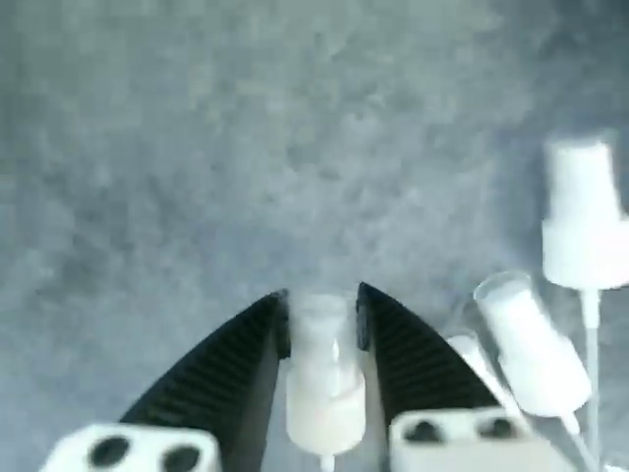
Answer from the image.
Query: How far into the scene is pixel (54, 220), counting from the camera in centimeters? Just the number.
Result: 15.4
Query: how far between pixel (571, 128) and pixel (272, 146)
Answer in centimeters. Just the number.
Result: 8.7
Query: Find the distance between pixel (97, 179) and the camera. Answer in centimeters. Just the number.
Result: 14.8
